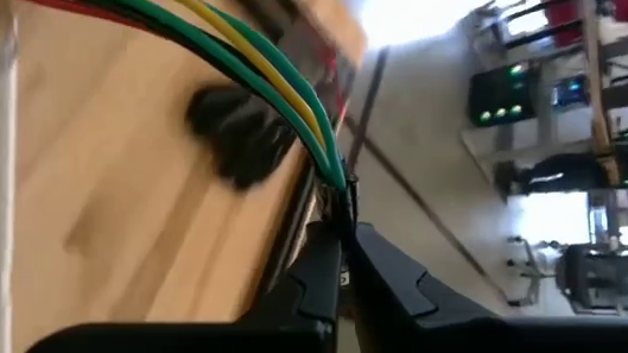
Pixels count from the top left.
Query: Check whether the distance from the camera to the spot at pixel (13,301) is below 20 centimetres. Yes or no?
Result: no
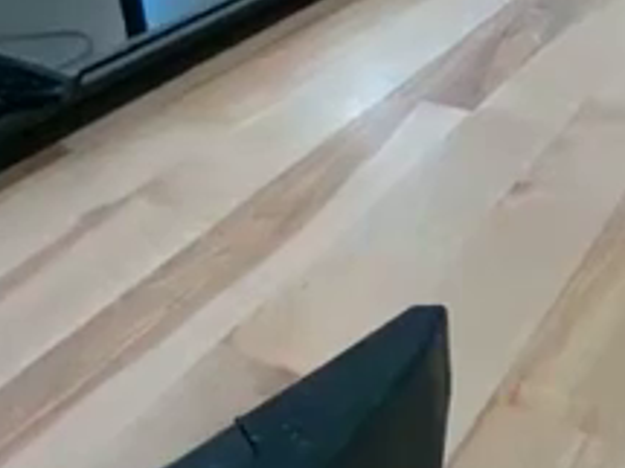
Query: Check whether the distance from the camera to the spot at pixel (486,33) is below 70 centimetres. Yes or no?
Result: yes
